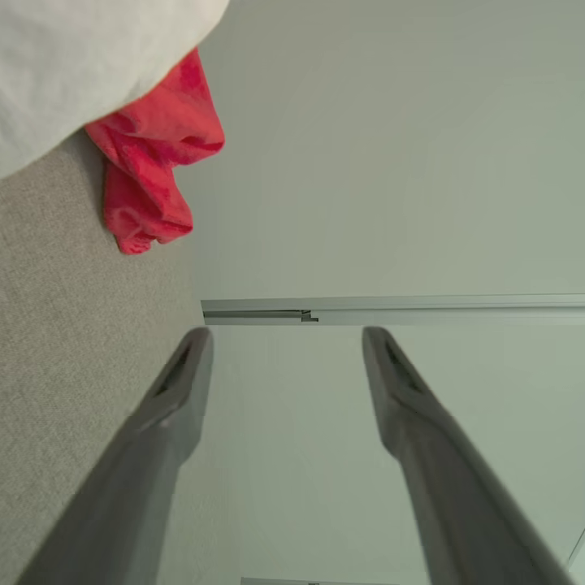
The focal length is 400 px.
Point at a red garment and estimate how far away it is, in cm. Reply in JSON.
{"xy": [160, 135], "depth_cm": 18.4}
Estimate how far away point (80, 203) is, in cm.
20.8
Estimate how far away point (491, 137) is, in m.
0.554
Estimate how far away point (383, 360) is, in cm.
9.3
